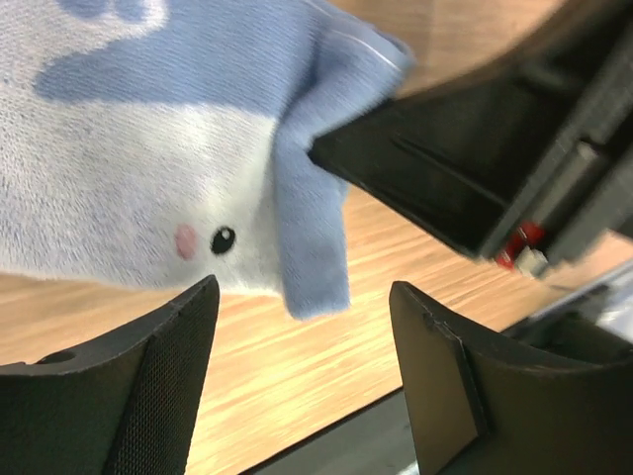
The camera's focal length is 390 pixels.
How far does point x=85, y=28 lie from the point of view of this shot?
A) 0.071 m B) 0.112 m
B) 0.112 m
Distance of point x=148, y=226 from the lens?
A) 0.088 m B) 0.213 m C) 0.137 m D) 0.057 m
C) 0.137 m
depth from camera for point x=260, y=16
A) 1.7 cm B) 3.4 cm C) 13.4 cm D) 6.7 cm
C) 13.4 cm
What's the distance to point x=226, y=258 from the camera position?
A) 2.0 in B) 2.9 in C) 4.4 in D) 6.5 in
D) 6.5 in
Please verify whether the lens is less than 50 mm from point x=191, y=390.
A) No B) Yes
A) No
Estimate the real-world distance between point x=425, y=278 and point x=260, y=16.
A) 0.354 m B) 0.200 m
B) 0.200 m
